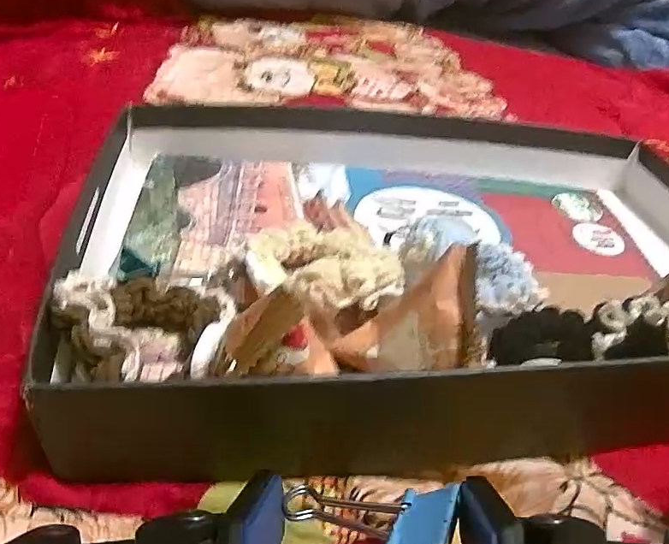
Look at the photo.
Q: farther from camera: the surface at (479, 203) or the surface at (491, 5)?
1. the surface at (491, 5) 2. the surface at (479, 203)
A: 1
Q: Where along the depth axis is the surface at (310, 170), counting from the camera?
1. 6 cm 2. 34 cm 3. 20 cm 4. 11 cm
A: 2
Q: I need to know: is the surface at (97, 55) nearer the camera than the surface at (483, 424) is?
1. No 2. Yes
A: 1
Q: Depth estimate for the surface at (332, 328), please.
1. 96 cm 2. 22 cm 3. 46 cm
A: 2
